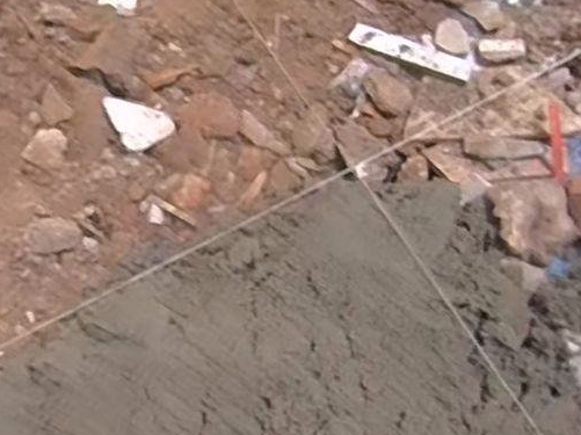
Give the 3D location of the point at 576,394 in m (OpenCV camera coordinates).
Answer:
(0.230, 0.143, 0.513)

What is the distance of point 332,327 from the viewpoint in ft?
1.697

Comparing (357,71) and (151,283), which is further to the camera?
(357,71)

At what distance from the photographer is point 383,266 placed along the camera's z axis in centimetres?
53.7

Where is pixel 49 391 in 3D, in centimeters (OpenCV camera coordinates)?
(-18.3, 13.3, 51.5)

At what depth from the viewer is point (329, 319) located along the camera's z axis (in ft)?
1.707

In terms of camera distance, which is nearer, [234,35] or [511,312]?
[511,312]

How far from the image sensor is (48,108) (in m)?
0.659

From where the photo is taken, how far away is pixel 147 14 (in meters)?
0.735

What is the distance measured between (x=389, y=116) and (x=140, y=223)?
256 mm

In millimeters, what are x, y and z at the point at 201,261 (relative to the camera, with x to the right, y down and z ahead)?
(-75, 37, 561)

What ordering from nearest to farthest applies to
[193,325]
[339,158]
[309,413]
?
[309,413]
[193,325]
[339,158]

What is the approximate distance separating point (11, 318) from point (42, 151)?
0.161 m

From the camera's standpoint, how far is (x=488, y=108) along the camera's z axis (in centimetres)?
62.0

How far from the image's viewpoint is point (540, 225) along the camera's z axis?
22.67 inches

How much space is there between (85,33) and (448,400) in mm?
501

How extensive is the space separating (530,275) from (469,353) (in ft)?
0.361

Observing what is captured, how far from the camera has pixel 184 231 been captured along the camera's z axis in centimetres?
61.7

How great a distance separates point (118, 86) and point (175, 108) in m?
0.057

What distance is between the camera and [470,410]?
49.0 centimetres

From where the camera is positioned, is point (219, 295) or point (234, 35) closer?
point (219, 295)

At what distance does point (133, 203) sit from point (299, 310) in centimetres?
19.1

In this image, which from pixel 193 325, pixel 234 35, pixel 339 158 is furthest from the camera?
pixel 234 35
